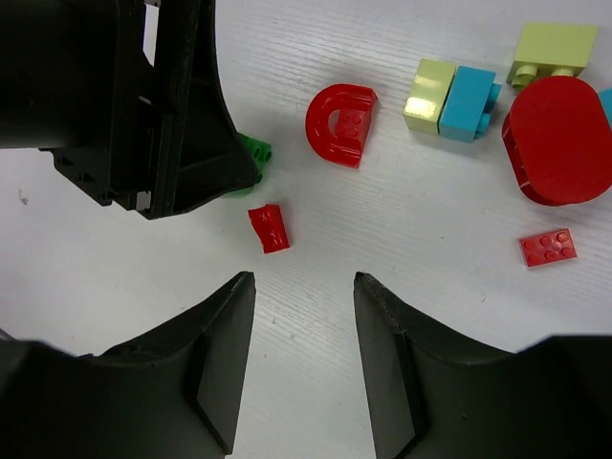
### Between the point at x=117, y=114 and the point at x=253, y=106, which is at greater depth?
point at x=253, y=106

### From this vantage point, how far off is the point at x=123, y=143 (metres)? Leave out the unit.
0.146

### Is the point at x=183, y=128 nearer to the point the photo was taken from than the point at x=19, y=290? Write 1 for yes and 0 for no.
1

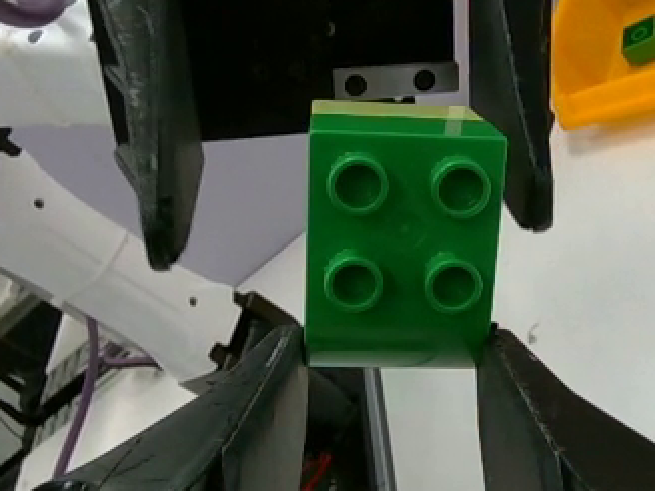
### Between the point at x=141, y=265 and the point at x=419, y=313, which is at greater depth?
point at x=141, y=265

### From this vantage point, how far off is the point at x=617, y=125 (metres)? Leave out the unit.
0.630

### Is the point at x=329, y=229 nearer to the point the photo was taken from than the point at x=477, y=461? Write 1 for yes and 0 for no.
1

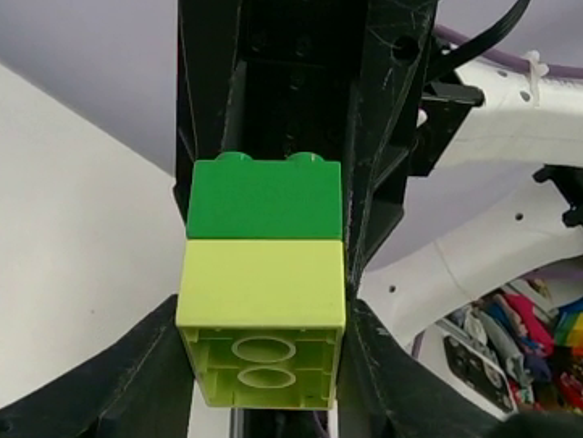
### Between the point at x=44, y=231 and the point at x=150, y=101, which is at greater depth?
point at x=150, y=101

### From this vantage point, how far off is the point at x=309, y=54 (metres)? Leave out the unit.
0.212

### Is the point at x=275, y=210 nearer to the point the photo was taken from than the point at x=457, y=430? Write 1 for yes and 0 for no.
0

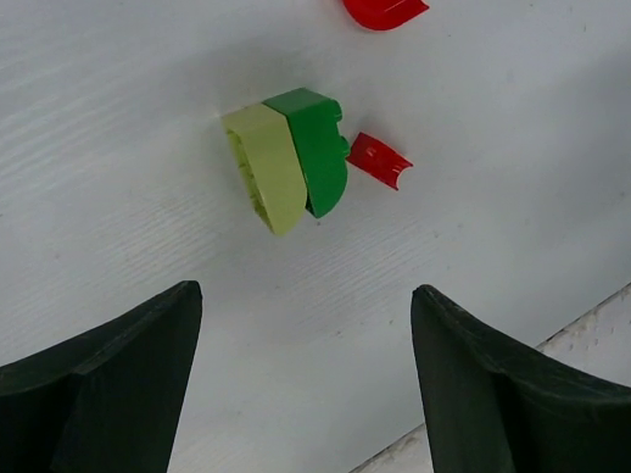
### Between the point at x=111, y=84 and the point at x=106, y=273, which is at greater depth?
point at x=106, y=273

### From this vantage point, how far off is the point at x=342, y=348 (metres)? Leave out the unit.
0.284

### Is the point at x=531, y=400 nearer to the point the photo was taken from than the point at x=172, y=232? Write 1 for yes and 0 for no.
1

